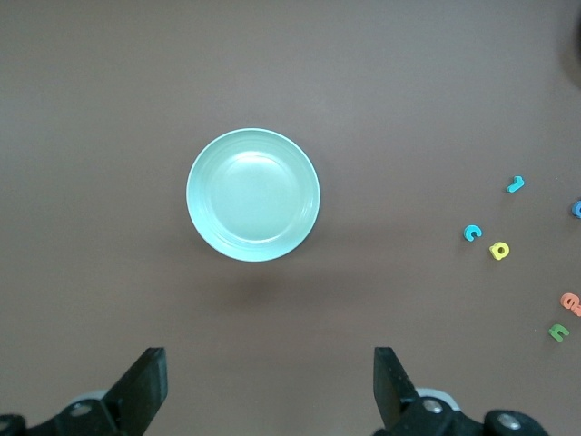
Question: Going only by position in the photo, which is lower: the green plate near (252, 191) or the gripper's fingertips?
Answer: The gripper's fingertips.

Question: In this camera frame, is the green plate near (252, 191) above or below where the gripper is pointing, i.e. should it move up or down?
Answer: Up.

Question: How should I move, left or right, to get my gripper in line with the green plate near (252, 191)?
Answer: Left.

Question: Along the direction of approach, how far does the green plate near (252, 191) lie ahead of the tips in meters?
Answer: Approximately 0.384 m.

